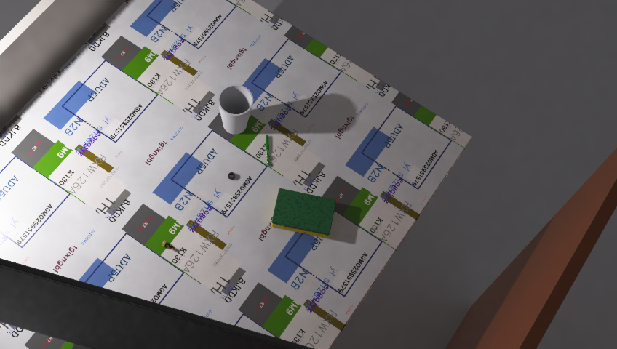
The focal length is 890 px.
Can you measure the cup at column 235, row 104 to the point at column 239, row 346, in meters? roughly 0.72m
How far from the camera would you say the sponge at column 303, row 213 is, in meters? roughly 1.71m
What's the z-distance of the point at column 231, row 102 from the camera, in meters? roughly 1.77m
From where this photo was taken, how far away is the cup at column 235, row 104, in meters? roughly 1.78m
